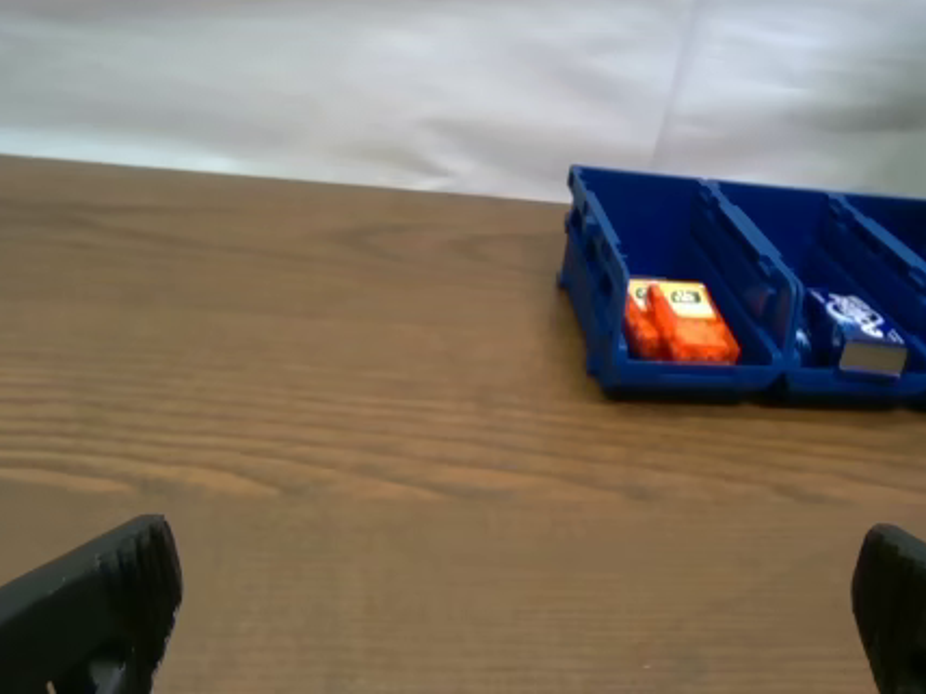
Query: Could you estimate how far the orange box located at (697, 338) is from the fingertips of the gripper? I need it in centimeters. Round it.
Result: roughly 31 centimetres
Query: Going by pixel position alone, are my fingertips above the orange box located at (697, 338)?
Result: no
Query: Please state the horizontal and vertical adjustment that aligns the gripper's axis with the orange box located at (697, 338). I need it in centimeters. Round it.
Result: 9 centimetres to the right, then 11 centimetres down
